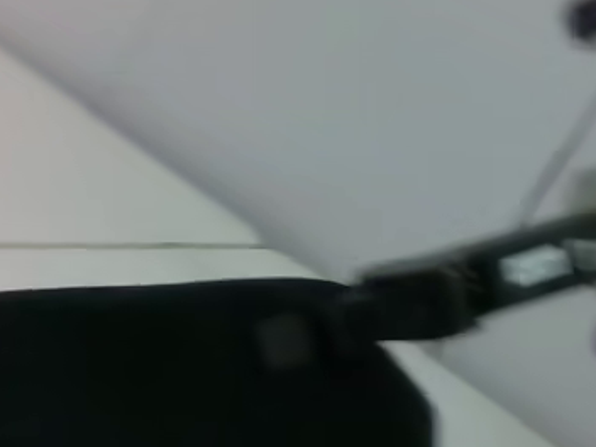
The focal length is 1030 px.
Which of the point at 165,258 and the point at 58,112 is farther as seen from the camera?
the point at 58,112

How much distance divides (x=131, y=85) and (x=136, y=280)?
0.378 meters

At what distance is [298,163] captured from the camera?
0.916 metres

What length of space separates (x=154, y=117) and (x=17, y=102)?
0.141 meters

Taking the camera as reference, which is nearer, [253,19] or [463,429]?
[463,429]

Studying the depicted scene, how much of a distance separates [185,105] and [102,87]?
0.089 m

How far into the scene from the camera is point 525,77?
0.842 meters

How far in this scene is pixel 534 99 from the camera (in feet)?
2.758

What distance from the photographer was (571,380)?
83.0 centimetres

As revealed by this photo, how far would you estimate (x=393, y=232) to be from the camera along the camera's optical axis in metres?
0.885

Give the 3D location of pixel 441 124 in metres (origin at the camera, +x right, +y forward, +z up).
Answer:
(0.119, 0.869, 0.082)

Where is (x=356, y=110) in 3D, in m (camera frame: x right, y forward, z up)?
(0.050, 0.896, 0.097)

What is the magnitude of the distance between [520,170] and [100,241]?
0.360 m

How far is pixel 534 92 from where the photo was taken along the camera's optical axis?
841 mm

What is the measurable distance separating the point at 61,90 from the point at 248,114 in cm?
19.6

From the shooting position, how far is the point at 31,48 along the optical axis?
1.012 meters

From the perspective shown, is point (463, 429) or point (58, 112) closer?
point (463, 429)

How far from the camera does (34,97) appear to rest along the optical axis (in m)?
0.908

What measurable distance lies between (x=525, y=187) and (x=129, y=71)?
0.382 m

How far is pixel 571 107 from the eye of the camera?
830 mm

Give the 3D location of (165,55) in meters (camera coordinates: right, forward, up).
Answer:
(-0.122, 0.961, 0.154)
